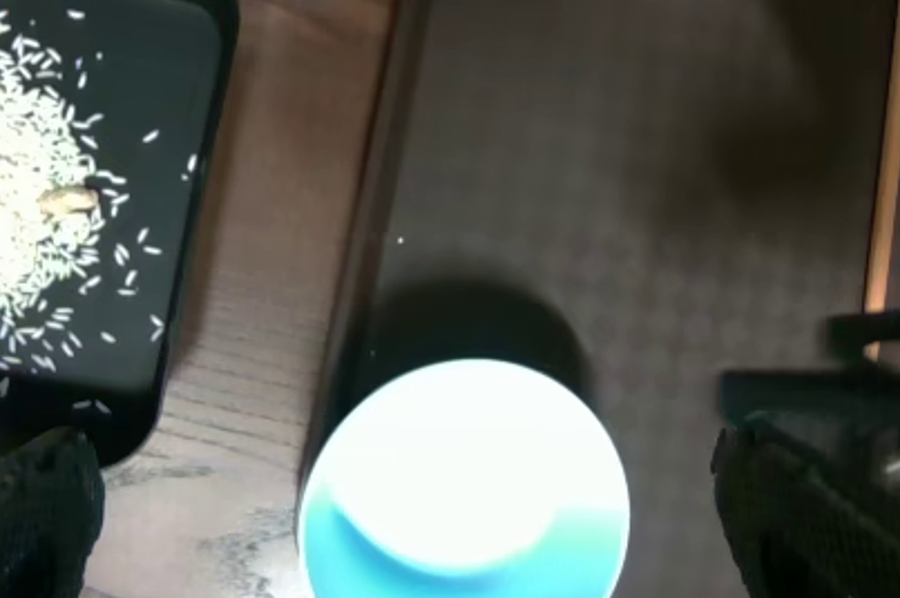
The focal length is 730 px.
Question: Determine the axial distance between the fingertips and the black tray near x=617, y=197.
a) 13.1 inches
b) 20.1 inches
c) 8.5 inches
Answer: c

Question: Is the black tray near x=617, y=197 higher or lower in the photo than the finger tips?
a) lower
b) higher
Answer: b

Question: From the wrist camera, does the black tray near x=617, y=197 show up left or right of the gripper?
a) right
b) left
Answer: a

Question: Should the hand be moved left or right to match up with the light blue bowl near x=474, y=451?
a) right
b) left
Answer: a

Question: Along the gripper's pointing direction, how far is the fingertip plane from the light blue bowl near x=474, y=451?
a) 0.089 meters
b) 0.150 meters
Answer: b

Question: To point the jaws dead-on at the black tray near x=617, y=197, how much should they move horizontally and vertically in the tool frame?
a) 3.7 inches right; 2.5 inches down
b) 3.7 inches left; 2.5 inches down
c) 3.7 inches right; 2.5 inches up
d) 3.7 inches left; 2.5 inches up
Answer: a

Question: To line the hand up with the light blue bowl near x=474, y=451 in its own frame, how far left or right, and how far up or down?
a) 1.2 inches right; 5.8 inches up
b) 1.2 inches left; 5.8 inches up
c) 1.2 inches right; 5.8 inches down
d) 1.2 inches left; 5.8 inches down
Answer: c

